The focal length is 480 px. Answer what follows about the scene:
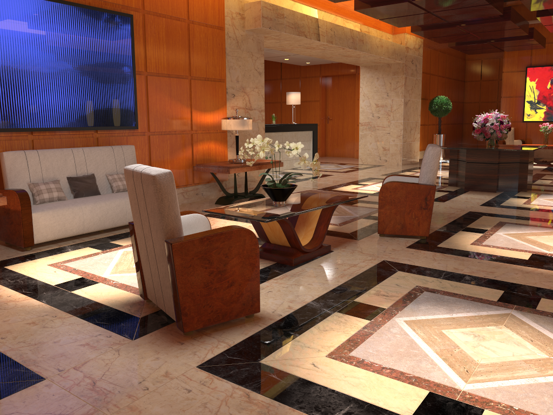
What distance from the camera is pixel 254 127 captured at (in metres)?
8.42

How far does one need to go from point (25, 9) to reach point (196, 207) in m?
3.20

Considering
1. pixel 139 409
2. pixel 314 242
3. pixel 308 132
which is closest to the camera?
pixel 139 409

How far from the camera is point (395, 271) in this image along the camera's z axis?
392cm

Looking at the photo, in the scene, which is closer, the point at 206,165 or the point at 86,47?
the point at 86,47

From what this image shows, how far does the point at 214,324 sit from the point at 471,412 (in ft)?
4.69

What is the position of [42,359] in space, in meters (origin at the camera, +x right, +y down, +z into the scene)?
(-1.23, 0.89, 2.51)

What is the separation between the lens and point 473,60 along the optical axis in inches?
713

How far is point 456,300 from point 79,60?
4778 mm

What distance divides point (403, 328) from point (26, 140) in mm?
4423

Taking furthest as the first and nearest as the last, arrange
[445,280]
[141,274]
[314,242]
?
[314,242], [445,280], [141,274]

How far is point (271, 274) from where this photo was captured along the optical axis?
152 inches

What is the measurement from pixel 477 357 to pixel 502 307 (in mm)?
810

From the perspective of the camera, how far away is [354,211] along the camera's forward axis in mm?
6543

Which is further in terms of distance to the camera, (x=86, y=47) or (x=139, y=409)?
(x=86, y=47)

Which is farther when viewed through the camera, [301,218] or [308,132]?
[308,132]

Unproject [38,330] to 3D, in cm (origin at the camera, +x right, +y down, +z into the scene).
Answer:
(-141, 85, 285)

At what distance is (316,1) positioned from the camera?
9.66 meters

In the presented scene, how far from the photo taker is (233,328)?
286 centimetres

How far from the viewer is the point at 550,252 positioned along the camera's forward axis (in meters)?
4.46

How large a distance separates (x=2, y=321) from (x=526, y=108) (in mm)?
15979

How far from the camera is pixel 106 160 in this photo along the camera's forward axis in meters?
5.70

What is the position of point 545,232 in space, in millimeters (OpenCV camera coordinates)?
(2954, 480, 5250)
